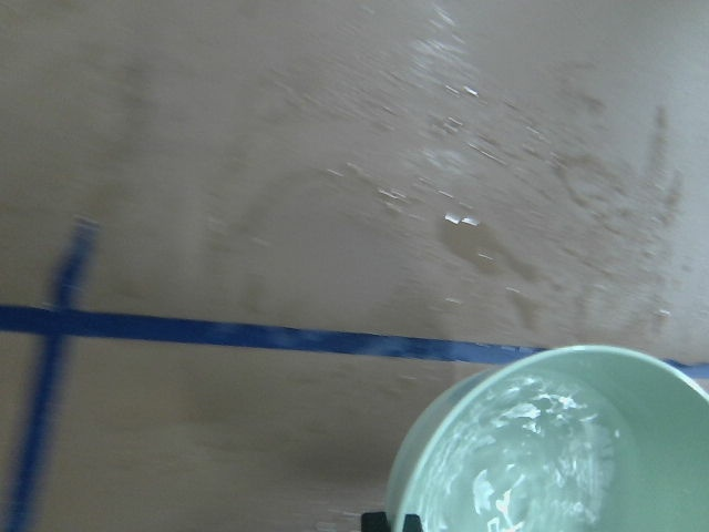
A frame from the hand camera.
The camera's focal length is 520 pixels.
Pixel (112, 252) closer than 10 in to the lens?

yes

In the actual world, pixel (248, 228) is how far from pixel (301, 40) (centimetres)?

approximately 9.3 cm

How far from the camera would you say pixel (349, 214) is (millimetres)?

approximately 241 mm

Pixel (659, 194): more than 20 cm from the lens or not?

yes

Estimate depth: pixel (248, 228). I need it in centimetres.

approximately 22.5 cm

